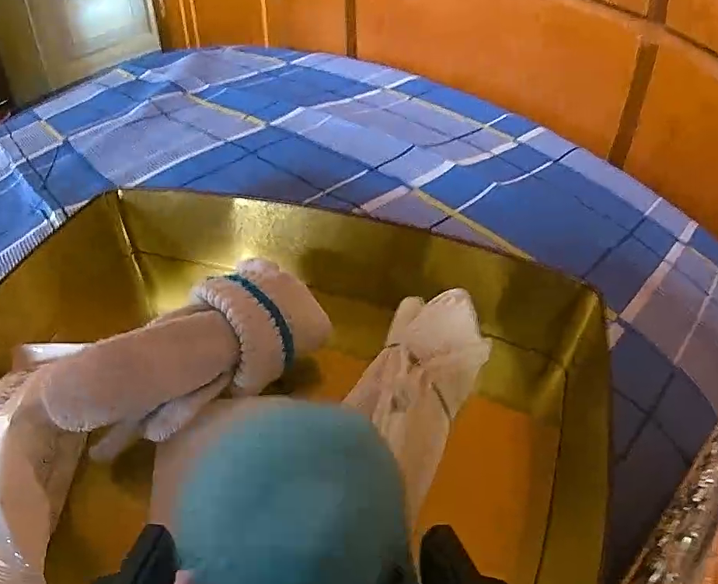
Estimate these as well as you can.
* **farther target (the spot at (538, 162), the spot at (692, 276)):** the spot at (538, 162)
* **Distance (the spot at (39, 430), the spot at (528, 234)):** 29.9 cm
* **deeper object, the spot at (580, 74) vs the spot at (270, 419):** the spot at (580, 74)
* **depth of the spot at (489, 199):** 33.9 cm
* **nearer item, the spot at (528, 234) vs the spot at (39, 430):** the spot at (39, 430)
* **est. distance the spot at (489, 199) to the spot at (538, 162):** 9.7 cm
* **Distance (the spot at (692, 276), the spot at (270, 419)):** 34.1 cm
